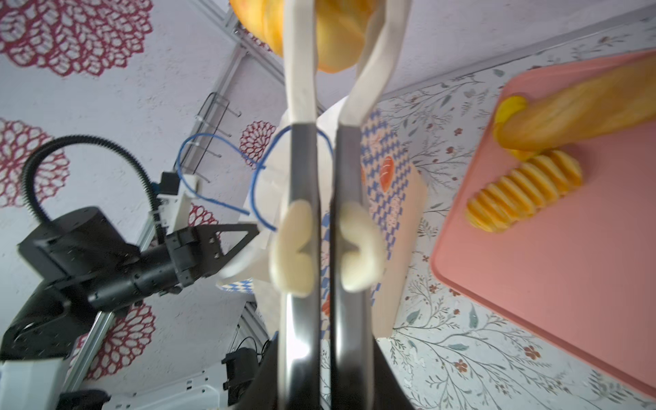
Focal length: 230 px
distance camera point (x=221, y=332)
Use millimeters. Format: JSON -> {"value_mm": 771}
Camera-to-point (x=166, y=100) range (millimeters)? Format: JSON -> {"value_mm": 629}
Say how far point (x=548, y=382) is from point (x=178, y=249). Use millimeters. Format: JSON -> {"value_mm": 467}
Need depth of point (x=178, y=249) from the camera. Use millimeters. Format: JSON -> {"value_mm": 290}
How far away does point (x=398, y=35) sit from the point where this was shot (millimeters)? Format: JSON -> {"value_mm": 67}
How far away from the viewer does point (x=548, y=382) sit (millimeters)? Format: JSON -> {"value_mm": 265}
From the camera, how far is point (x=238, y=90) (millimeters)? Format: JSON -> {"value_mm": 741}
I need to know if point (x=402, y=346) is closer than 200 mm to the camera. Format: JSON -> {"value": false}
